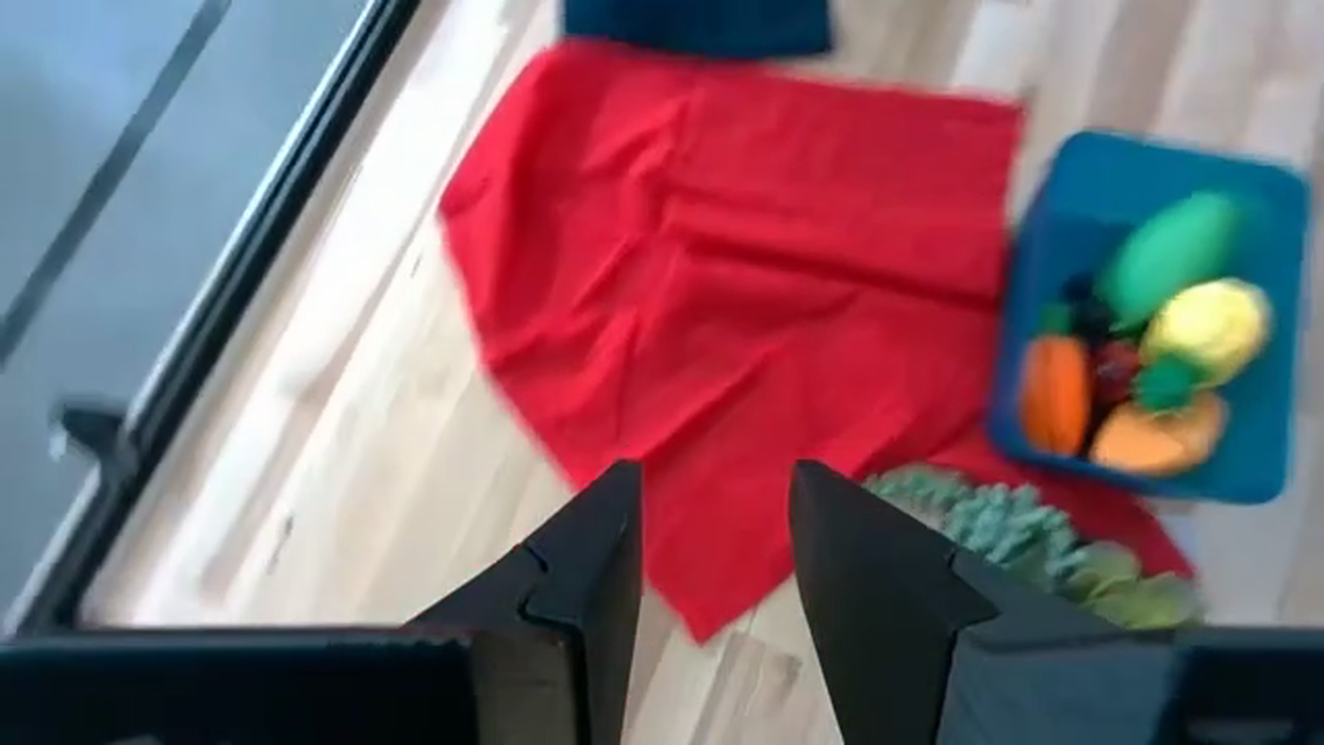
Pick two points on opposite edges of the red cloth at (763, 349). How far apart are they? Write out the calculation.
True span: about 31.3 cm
Edge pixels: (539, 433), (1004, 260)
Span in pixels = sqrt((1004 - 539)^2 + (433 - 260)^2) = 496 px
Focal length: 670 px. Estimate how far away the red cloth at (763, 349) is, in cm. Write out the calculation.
Depth = focal length * true span / span in pixels = 670 * 31.3 / 496 = 42.3 cm
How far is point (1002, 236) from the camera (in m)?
0.421
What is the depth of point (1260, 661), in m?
0.035
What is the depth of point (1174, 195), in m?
0.387
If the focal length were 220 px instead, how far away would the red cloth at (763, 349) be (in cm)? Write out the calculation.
Depth = focal length * true span / span in pixels = 220 * 31.3 / 496 = 13.9 cm
